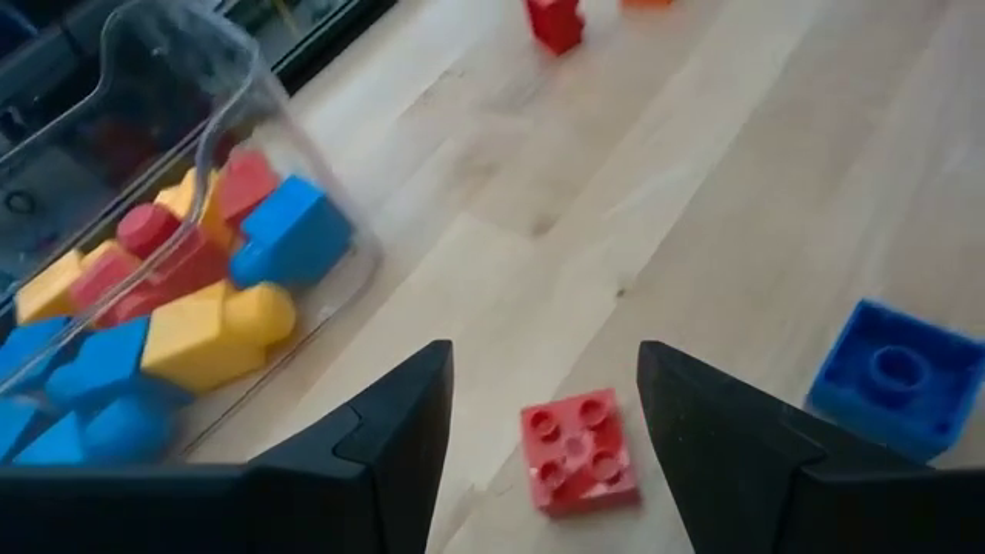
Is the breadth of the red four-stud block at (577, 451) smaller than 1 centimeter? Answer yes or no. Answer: No
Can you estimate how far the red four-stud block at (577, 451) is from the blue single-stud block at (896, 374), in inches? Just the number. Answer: 3.7
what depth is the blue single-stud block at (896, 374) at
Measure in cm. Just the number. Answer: 14.2
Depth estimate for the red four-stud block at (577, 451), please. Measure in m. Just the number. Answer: 0.156
